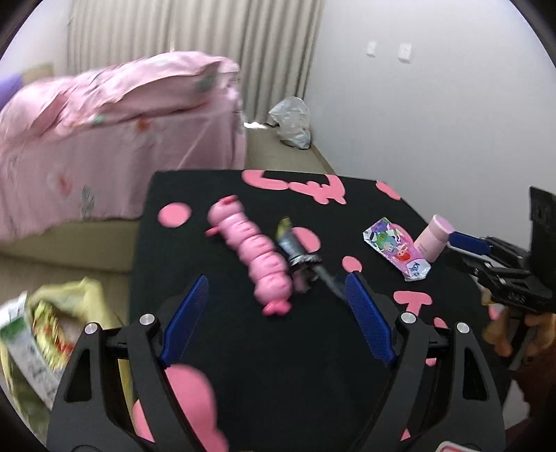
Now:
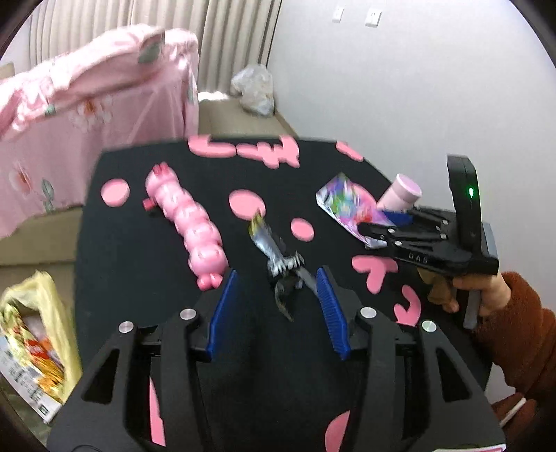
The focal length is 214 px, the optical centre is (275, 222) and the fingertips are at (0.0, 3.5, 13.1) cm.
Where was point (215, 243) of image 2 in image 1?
[284, 274]
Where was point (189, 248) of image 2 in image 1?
[256, 277]
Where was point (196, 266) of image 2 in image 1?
[265, 294]
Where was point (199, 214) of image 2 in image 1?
[268, 246]
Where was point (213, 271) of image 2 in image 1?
[282, 299]
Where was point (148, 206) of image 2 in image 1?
[210, 233]
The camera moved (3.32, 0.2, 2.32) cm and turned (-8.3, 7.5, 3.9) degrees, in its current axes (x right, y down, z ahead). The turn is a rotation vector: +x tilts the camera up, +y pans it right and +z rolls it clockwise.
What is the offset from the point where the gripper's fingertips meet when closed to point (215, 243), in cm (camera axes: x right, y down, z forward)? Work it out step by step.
Same point in image 1: (284, 274)
Lens distortion: small
Without the rotation = (284, 274) rotated by (8.3, -7.5, -3.9) degrees = (258, 242)
Shift in x = 258 - 215 = 43 px
Pixels from centre = 258 - 275 = -17 px
Depth = (focal length * move right - pixels from centre * move ahead) / shift = (214 * 3.32 - (-17) * 2.32) / 43 = (710.48 - (-39.44)) / 43 = 749.92 / 43 = 17.4 cm
Right of the camera ≈ -5.1 cm
Down from the camera ≈ 1.8 cm
Offset = (right, down, depth) - fingertips = (-5.1, 1.8, 17.4) - (0.0, 3.5, 13.1) = (-5.1, -1.7, 4.3) cm
Between the fingers? no
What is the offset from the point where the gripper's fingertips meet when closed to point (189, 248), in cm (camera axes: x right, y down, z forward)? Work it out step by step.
Same point in image 1: (256, 277)
Lens distortion: too large to triangulate
Depth by eye ≈ 17.0 cm
Right of the camera ≈ -7.2 cm
Down from the camera ≈ 2.3 cm
Offset = (right, down, depth) - fingertips = (-7.2, 2.3, 17.0) - (0.0, 3.5, 13.1) = (-7.2, -1.2, 3.9) cm
Between the fingers? no
